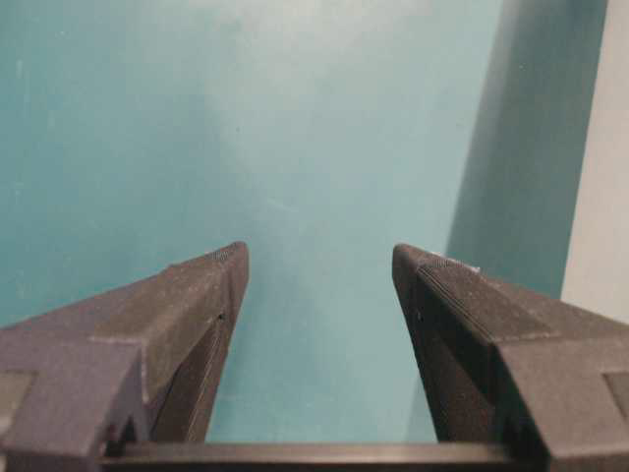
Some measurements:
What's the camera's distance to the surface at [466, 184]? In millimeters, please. Roughly 209 mm.
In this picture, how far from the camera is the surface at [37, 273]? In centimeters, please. The depth is 19.5 cm.
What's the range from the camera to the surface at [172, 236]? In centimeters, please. It's roughly 20.0 cm from the lens.
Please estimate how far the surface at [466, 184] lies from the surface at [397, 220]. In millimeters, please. I'd say 27 mm.
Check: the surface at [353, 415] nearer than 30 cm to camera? Yes.
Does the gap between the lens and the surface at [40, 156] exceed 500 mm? No.
